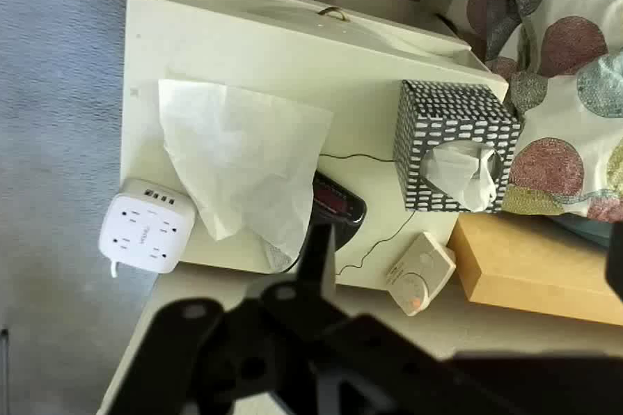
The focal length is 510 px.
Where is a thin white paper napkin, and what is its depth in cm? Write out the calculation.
Pixel: (242, 156)
Edge pixels: (213, 239), (248, 89)
Apparent size = √((248 − 213)² + (239 − 89)²) = 154 px
Actual size ≈ 20.5 cm
Distance = focal length × actual size ÷ apparent size = 510 × 20.5 ÷ 154 = 67.9 cm
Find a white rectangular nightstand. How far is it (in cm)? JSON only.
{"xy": [358, 114], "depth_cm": 64.9}
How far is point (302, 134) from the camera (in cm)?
65.1
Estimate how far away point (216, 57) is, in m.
0.597
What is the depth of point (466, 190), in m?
0.488
